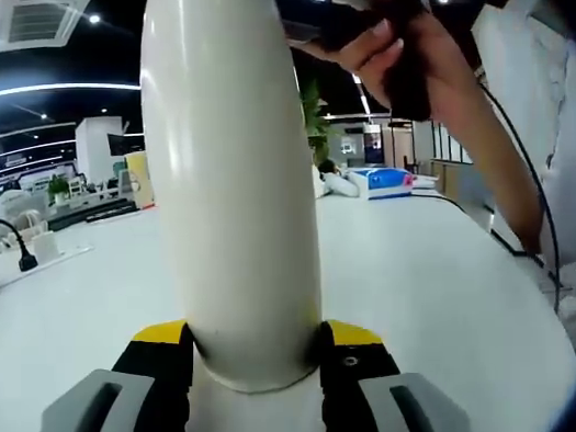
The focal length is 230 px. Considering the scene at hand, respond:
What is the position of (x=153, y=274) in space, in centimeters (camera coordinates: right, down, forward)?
(-13.7, 6.1, 20.2)

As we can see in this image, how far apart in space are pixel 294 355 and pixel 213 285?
46mm

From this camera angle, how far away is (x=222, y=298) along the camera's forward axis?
7.2cm

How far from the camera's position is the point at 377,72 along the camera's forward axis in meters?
0.130

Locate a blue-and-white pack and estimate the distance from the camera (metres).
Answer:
(382, 179), 0.500 metres

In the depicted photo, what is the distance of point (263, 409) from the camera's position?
72 mm

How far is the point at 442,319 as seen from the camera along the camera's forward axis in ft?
0.349

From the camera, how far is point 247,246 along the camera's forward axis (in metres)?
0.070

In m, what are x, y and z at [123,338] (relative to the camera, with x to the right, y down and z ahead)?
(-0.107, 0.083, 0.109)

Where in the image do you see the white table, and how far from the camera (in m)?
[431, 272], 0.160 m

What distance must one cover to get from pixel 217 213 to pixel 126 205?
76.1cm

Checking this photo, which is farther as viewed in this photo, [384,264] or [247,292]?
[384,264]

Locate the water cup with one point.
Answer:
(232,162)

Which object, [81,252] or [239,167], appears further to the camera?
[81,252]

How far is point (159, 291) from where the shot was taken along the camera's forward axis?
17.1 cm

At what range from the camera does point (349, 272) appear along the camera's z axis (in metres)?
0.184

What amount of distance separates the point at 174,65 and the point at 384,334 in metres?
0.157

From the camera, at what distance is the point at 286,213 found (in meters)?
0.074

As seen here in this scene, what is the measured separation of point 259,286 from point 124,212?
0.666m

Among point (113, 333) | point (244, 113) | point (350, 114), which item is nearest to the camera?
point (244, 113)
